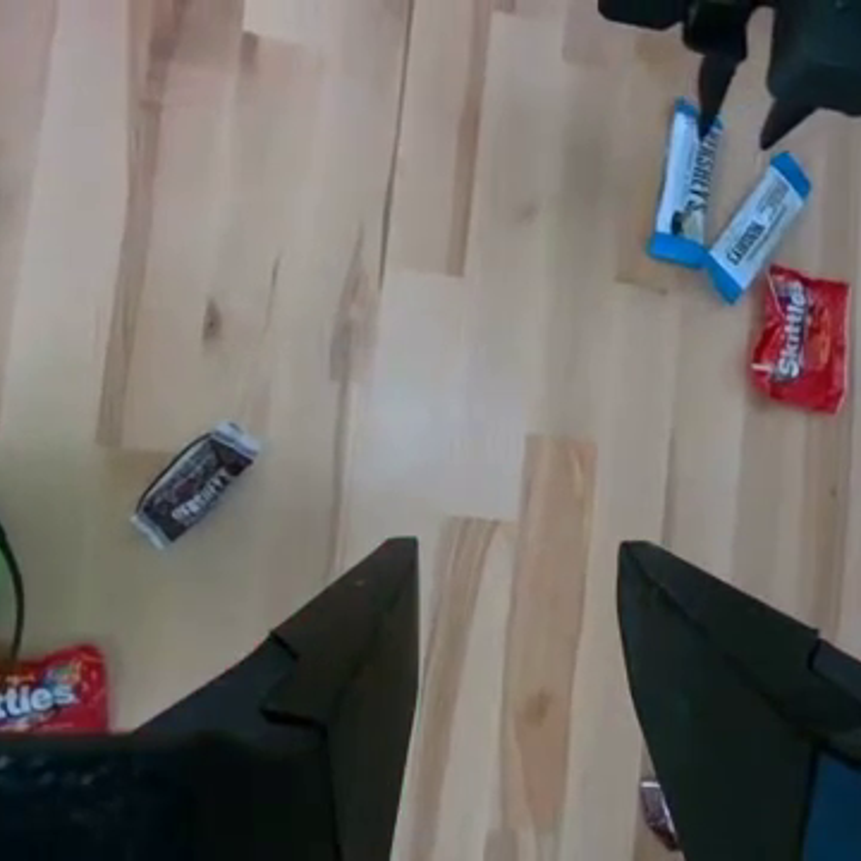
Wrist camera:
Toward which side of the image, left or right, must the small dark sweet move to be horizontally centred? Right.
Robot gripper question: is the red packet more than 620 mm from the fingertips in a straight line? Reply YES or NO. NO.
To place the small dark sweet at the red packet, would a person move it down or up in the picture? Down.
